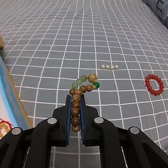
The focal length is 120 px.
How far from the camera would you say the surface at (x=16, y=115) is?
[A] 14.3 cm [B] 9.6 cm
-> A
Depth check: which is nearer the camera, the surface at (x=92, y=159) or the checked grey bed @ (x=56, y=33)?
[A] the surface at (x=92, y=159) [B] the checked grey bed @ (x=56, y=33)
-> A
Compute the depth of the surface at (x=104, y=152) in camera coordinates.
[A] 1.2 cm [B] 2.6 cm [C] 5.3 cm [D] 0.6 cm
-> C
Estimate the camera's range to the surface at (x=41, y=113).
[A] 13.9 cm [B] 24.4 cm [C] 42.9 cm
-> B
